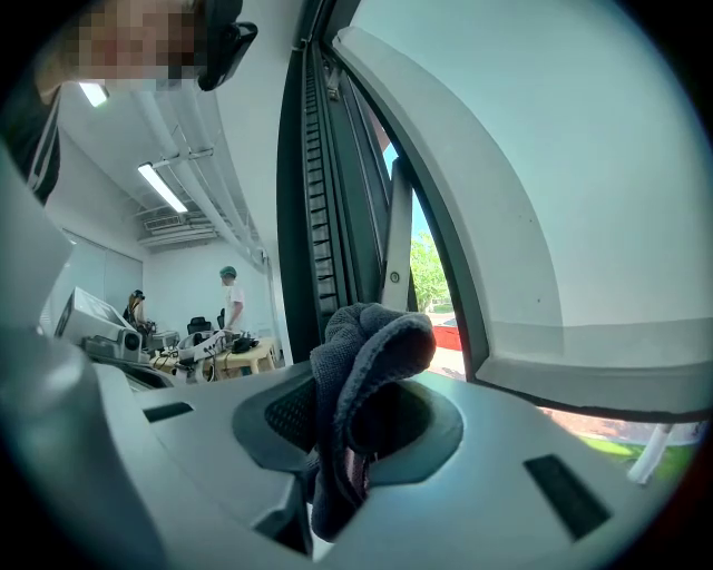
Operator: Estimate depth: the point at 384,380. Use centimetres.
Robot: 7.6
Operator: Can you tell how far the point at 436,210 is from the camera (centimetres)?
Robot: 16.9
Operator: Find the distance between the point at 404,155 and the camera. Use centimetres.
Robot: 17.3
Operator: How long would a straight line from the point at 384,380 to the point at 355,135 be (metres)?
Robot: 0.304
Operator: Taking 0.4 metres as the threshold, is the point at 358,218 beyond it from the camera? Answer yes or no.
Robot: No.
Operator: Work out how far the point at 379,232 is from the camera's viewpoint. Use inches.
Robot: 7.9
